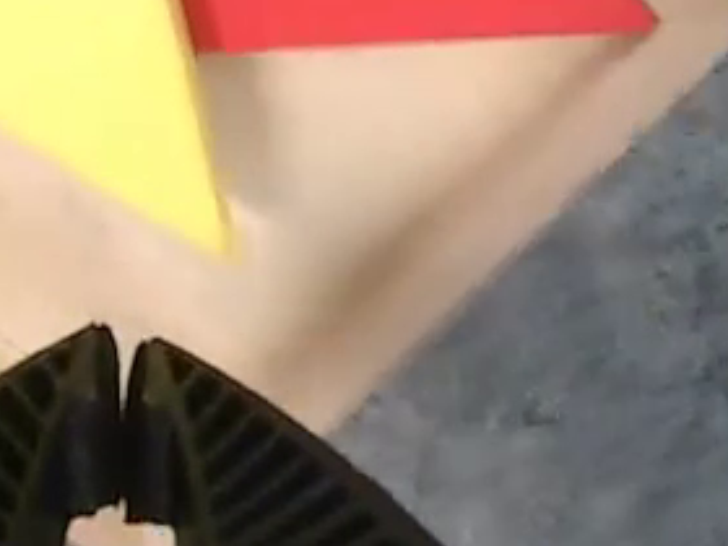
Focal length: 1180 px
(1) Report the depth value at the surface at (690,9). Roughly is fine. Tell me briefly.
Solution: In this image, the depth of the surface at (690,9) is roughly 17 cm.
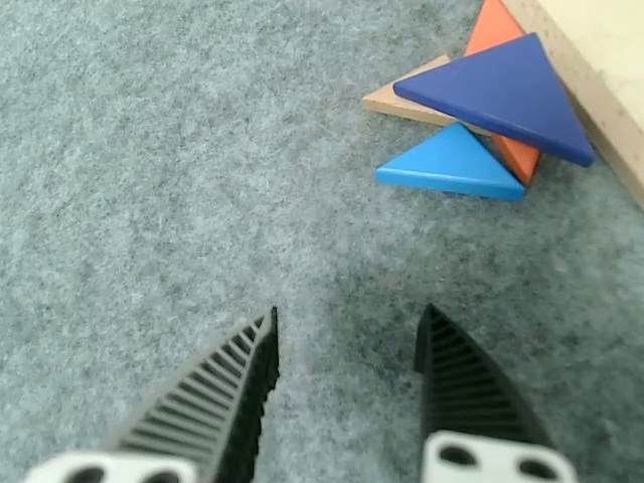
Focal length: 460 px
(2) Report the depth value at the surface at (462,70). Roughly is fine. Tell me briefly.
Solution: In this image, the depth of the surface at (462,70) is roughly 14 cm.
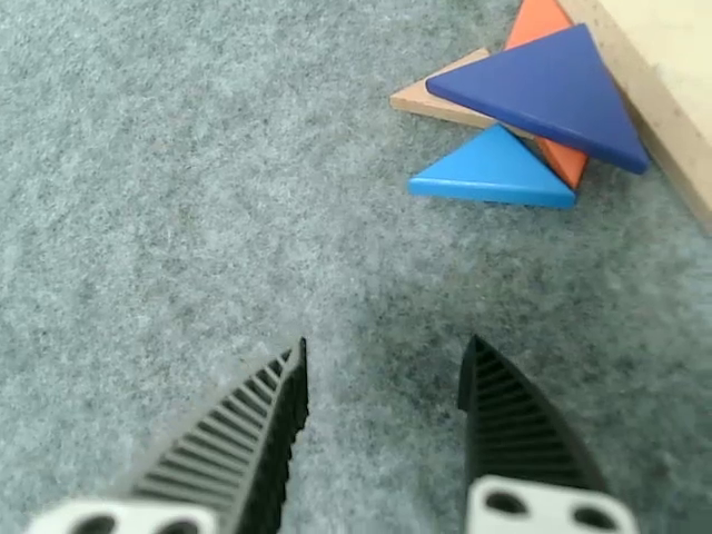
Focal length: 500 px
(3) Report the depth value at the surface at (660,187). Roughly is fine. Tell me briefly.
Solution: In this image, the depth of the surface at (660,187) is roughly 13 cm.
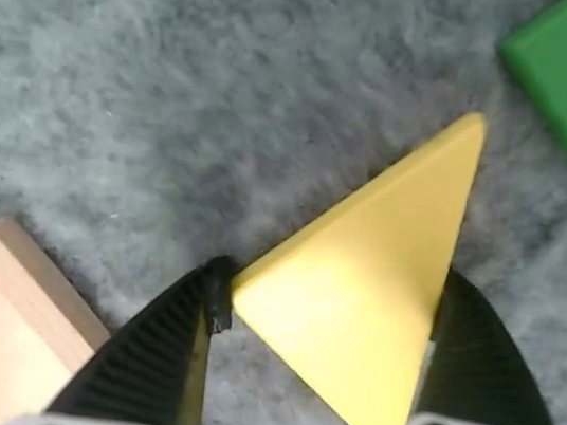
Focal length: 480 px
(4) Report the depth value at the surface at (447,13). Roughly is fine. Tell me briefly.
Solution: In this image, the depth of the surface at (447,13) is roughly 9 cm.
